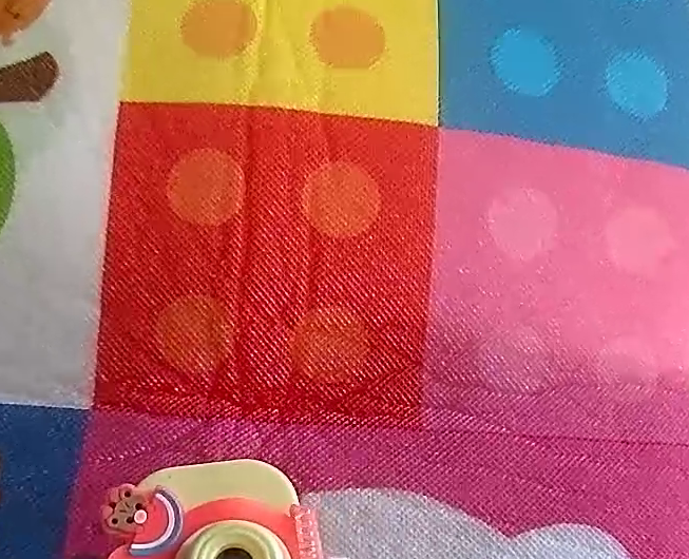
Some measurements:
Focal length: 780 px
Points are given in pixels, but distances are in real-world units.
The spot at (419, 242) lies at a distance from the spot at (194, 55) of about 9.0 cm.
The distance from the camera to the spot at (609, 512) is 21.5 cm.
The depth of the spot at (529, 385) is 23.9 cm.
